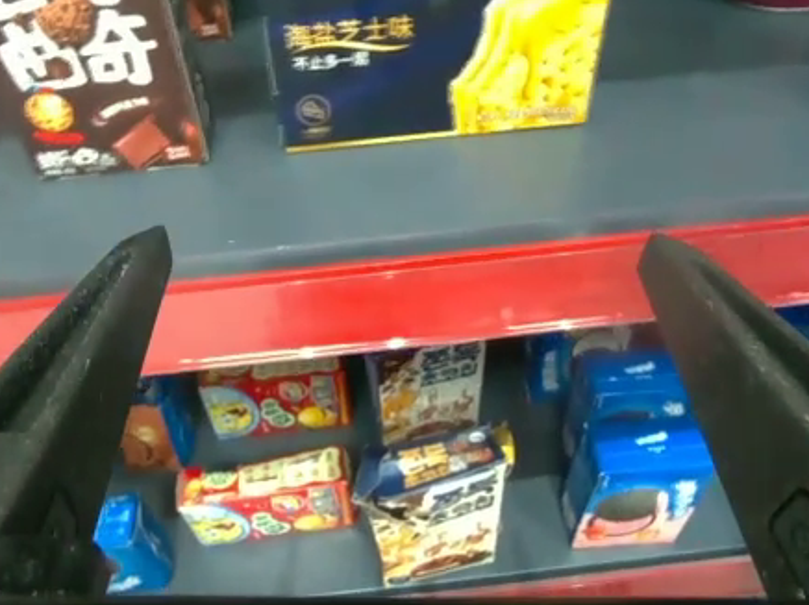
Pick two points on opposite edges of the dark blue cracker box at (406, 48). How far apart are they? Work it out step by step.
Actual span ≈ 15.2 cm
Endpoints: (269, 48), (600, 48)
Apparent span = 600 - 269 = 331 px
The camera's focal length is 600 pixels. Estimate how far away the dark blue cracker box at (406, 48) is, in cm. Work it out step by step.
Depth = focal length × actual span / apparent span = 600 × 15.2 / 331 = 27.6 cm
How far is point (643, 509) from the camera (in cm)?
49.4
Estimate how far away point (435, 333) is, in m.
0.248
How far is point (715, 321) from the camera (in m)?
0.099
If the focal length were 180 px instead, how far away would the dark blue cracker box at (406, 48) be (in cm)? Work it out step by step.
Depth = focal length × actual span / apparent span = 180 × 15.2 / 331 = 8.3 cm
